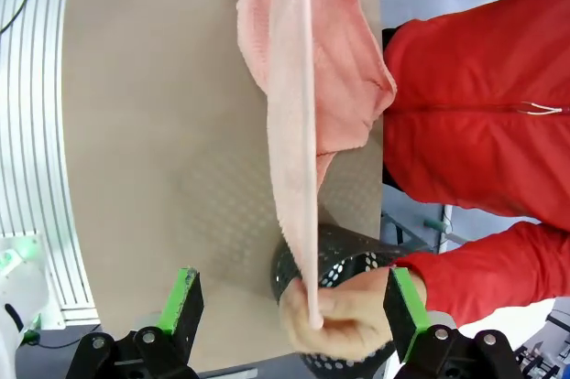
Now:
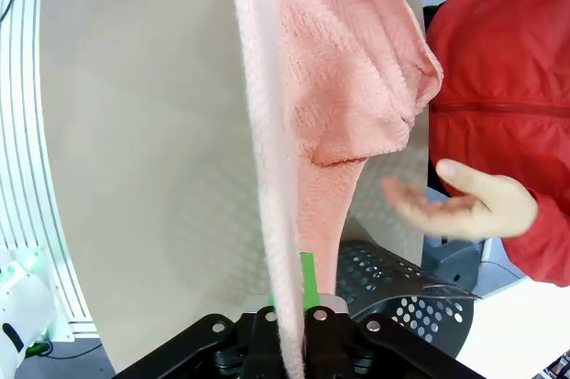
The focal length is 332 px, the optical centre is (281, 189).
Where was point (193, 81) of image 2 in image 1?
[195, 85]
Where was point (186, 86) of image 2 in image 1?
[188, 89]
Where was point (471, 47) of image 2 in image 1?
[420, 61]
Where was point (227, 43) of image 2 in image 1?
[223, 55]
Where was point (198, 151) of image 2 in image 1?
[196, 143]
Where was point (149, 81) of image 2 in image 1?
[158, 83]
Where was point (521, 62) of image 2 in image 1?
[459, 72]
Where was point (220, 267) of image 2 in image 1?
[211, 245]
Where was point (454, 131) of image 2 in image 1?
[406, 130]
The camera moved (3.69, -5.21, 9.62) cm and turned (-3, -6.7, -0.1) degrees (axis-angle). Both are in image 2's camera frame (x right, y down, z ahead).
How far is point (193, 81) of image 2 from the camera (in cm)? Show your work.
Same point in image 1: (195, 85)
Lens distortion: too large to triangulate
Estimated depth ≈ 42.2 cm
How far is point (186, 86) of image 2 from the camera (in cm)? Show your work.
Same point in image 1: (188, 89)
Lens distortion: too large to triangulate
Estimated depth ≈ 42.2 cm
